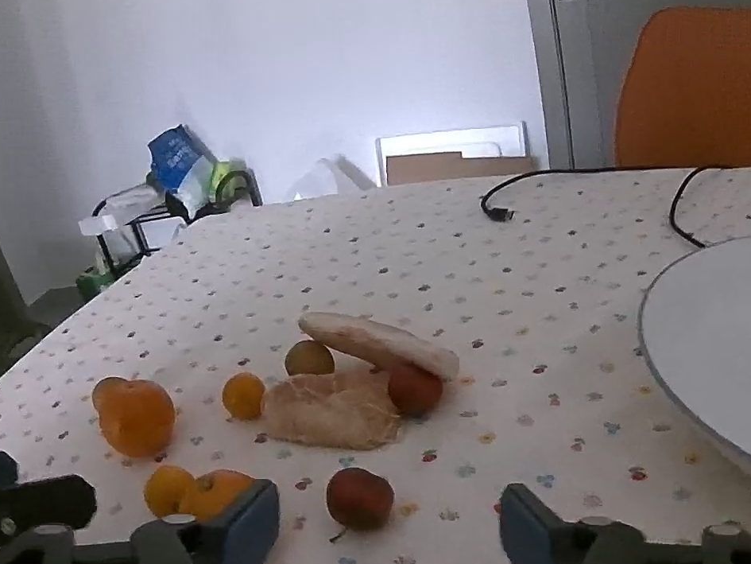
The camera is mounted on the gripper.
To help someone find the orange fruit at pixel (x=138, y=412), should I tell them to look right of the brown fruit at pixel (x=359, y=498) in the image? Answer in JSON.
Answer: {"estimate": "no"}
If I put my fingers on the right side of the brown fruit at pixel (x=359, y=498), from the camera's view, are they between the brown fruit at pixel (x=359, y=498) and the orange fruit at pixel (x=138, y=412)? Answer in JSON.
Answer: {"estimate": "no"}
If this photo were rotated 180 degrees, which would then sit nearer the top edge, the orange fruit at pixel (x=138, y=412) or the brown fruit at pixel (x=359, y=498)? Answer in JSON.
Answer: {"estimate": "the brown fruit"}
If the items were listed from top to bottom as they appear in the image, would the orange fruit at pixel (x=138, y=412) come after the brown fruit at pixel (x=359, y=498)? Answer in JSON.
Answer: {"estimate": "no"}
